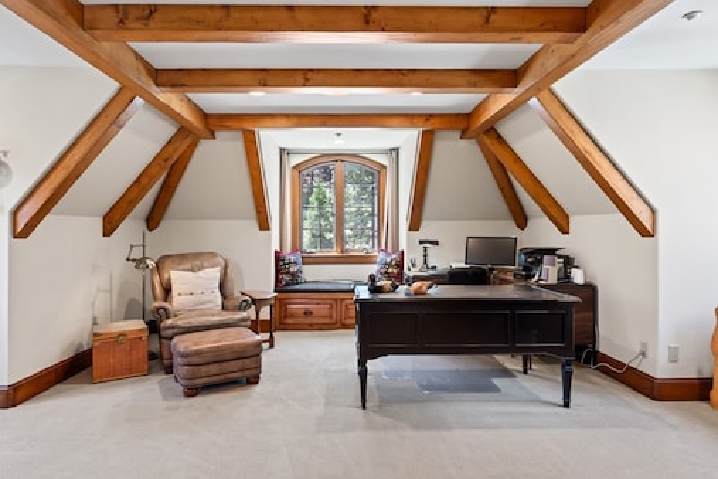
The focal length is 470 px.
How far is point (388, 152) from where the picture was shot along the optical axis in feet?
22.4

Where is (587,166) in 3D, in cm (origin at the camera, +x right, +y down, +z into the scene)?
(182, -58, 379)

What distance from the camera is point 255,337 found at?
4106mm

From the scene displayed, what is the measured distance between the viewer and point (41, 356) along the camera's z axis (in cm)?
388

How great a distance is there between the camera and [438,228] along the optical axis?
640 centimetres

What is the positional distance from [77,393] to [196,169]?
2707mm

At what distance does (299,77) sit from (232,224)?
9.42 ft

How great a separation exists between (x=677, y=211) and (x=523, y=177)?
1610 mm

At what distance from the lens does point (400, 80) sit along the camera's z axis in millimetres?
3700

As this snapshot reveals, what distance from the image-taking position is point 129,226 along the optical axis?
5.57 metres

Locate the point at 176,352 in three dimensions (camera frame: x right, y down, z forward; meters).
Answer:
(-1.52, 0.93, 3.88)

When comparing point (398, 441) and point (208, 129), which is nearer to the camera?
point (398, 441)

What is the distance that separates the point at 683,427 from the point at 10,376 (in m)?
4.84

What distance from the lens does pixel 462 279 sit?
5725 mm

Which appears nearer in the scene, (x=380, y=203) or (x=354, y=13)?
(x=354, y=13)

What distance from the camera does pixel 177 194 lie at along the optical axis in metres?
5.76

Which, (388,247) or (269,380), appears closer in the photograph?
(269,380)

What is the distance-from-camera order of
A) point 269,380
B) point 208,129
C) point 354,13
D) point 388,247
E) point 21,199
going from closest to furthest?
point 354,13
point 21,199
point 269,380
point 208,129
point 388,247

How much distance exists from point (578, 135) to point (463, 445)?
249 cm

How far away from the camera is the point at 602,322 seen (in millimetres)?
4499

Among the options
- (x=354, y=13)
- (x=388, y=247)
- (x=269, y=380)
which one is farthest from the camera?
(x=388, y=247)

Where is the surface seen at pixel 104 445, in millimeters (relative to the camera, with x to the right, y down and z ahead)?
(-1579, 1275, 2896)

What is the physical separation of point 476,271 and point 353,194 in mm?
2324
